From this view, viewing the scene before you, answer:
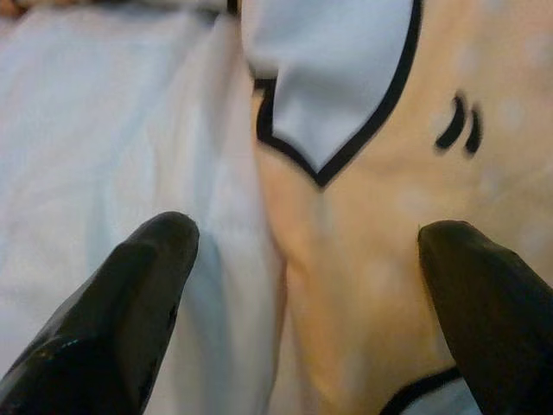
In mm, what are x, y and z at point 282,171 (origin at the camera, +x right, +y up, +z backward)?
(0, 11, -104)

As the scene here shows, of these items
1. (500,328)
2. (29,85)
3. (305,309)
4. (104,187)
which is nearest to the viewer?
(500,328)

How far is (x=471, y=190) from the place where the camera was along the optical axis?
0.11 meters

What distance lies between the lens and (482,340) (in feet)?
0.23

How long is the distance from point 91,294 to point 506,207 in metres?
0.12

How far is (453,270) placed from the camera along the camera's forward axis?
0.08m

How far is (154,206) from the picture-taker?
0.383 feet

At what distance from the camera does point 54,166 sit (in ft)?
0.41

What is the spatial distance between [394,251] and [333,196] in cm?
2.4

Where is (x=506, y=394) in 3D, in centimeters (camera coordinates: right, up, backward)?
(4.1, -3.4, -6.5)

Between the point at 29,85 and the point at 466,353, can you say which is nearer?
the point at 466,353

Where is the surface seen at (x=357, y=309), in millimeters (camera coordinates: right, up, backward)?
(20, -27, -96)

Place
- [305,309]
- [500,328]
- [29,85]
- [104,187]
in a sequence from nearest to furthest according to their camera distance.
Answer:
[500,328]
[305,309]
[104,187]
[29,85]

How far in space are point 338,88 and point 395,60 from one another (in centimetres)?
2.3

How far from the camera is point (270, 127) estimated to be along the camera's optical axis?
0.345 feet

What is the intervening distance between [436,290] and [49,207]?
12.3 cm

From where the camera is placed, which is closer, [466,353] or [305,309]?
[466,353]

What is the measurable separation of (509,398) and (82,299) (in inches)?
3.11

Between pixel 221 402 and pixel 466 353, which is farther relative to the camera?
pixel 221 402

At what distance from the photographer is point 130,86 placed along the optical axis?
0.15m

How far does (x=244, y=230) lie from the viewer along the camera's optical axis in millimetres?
111

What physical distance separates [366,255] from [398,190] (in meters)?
0.02

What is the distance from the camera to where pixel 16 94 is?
150 millimetres
